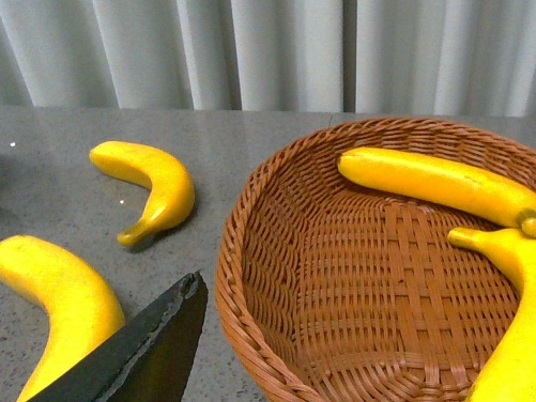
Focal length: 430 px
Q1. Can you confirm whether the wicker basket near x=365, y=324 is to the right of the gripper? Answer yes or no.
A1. Yes.

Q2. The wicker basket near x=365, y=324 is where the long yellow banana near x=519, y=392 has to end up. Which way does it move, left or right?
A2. Left.

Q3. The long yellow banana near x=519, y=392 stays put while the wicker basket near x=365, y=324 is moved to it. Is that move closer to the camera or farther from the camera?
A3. Closer.

